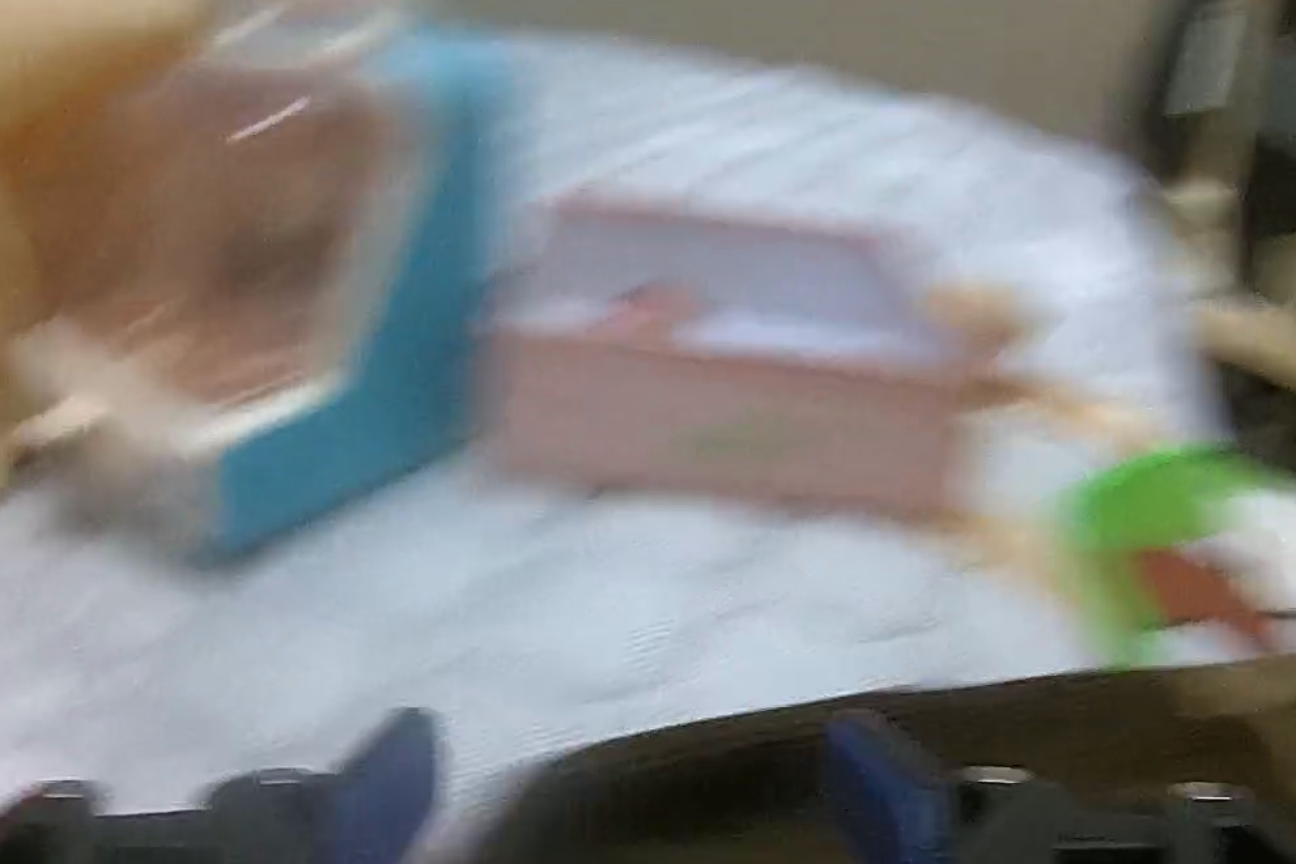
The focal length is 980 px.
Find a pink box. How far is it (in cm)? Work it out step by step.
Pixel: (682, 352)
Endpoints: (496, 328), (960, 389)
Apparent size = √((960 - 496)² + (389 - 328)²) = 468 px
Actual size ≈ 17.2 cm
Distance = focal length · actual size / apparent size = 980 · 17.2 / 468 = 36.0 cm
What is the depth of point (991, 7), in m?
1.171
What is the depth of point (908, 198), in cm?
81.7
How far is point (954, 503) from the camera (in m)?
0.374
